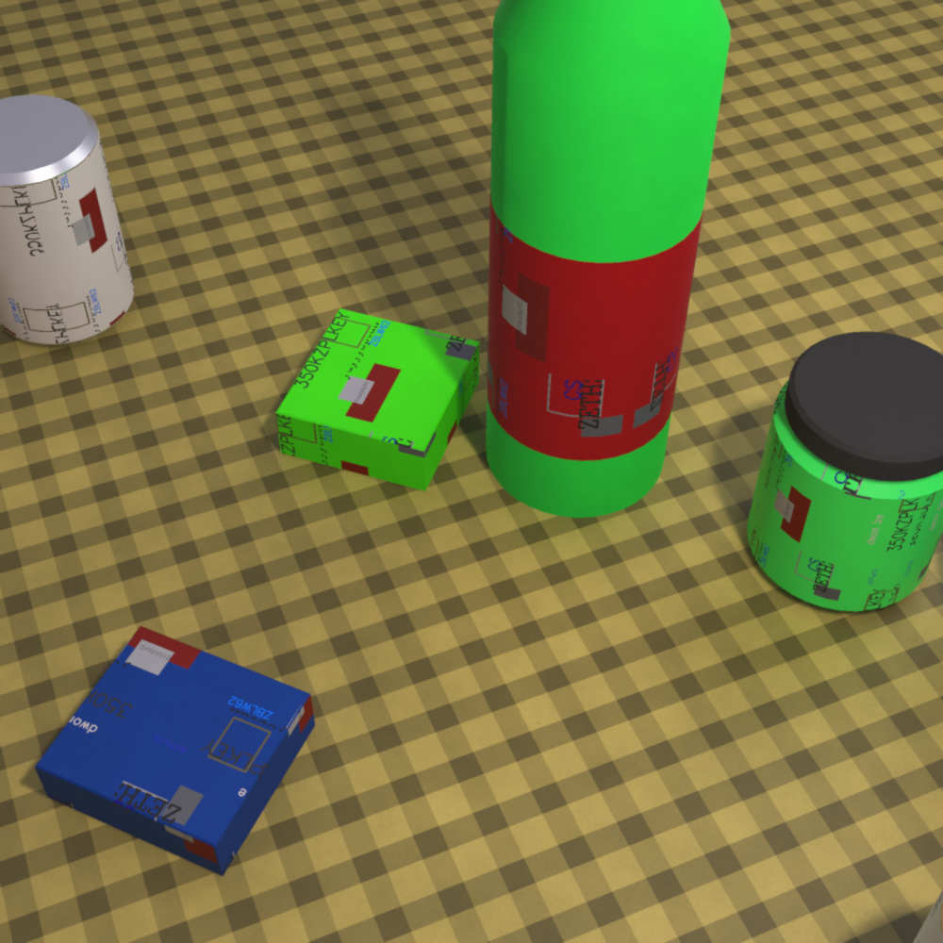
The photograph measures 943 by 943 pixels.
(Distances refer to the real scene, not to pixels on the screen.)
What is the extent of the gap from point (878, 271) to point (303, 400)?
338 millimetres

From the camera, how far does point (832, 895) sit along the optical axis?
21.32 inches

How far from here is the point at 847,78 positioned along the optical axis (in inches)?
36.19

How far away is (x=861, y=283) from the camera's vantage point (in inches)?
30.81

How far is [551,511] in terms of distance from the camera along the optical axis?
0.668m

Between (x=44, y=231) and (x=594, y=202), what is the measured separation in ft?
0.981

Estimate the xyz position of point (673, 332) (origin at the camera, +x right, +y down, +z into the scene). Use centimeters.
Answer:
(8.7, -6.0, 60.3)

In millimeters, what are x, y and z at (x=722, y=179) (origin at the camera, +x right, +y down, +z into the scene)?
(151, -175, 846)

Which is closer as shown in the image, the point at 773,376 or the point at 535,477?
the point at 535,477

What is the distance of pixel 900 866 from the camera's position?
0.550 metres

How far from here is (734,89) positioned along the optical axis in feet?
2.988

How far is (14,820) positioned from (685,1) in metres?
0.403

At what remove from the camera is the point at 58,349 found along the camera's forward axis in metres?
0.744

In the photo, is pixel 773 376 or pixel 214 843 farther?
pixel 773 376

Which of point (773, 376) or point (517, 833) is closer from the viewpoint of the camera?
point (517, 833)

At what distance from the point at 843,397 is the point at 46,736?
358mm

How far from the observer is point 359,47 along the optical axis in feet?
3.090

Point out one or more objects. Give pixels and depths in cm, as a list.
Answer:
- jar (852, 472): 56.7 cm
